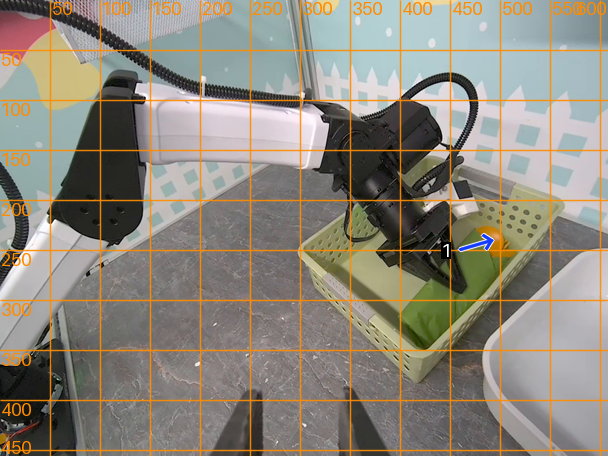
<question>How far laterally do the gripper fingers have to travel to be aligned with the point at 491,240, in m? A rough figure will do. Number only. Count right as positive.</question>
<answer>0.28</answer>
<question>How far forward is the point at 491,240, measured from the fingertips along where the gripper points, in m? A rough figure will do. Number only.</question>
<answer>0.33</answer>
